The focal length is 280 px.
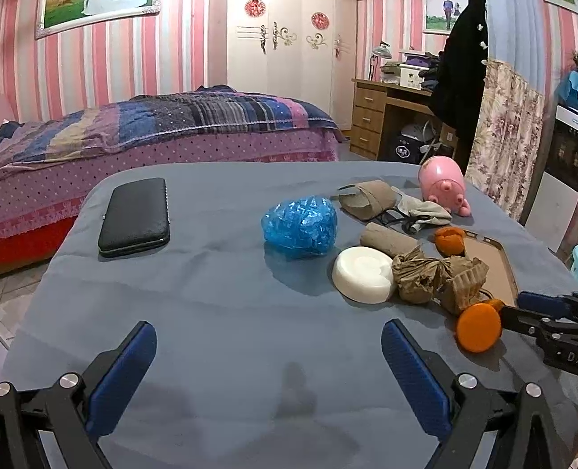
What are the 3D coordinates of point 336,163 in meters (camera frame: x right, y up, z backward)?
(0.088, 0.130, -0.490)

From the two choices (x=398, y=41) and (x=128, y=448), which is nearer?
(x=128, y=448)

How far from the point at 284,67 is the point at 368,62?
1.035 meters

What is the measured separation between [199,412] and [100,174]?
1.034 m

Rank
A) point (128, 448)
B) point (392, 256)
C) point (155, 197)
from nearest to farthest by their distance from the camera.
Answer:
point (128, 448) < point (392, 256) < point (155, 197)

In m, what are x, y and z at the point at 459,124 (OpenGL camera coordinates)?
(1.128, 0.724, -1.454)

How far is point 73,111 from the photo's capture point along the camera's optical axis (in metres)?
1.956

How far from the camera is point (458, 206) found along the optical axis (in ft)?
1.187

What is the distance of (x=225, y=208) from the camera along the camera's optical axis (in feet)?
1.081

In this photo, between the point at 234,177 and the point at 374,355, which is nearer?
the point at 374,355

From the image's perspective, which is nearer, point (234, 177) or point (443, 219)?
point (443, 219)

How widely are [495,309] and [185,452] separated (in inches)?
9.28

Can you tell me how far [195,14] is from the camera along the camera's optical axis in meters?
2.119

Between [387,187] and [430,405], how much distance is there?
31.3 centimetres

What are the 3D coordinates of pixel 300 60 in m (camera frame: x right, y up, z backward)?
(0.148, 1.794, -2.447)

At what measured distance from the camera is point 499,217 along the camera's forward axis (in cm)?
40.0

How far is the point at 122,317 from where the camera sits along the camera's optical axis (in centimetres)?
18.0

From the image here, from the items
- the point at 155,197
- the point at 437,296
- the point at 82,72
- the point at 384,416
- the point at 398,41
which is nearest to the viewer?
the point at 384,416

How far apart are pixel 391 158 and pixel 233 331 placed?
2450 mm

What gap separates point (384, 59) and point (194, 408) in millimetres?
3133

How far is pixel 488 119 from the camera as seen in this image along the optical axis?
0.929 m

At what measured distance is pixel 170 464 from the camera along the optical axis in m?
0.099

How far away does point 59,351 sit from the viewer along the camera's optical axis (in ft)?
0.457
